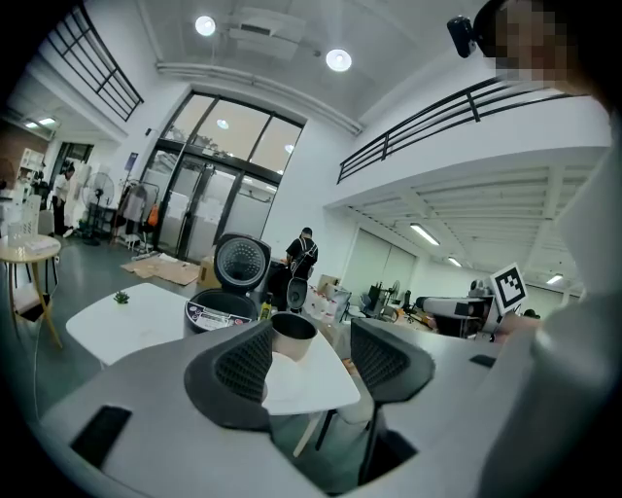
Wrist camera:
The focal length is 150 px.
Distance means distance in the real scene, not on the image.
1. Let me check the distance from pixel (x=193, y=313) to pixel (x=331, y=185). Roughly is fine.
380 centimeters
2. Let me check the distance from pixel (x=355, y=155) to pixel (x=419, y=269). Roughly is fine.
497 centimeters
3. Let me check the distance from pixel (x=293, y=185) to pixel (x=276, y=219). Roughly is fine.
92 centimeters
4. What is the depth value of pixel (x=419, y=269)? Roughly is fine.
512 centimeters
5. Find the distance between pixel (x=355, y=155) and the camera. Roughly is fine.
298 centimeters
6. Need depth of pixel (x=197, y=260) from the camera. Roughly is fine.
292 centimeters
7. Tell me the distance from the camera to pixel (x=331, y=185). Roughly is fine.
357 centimeters
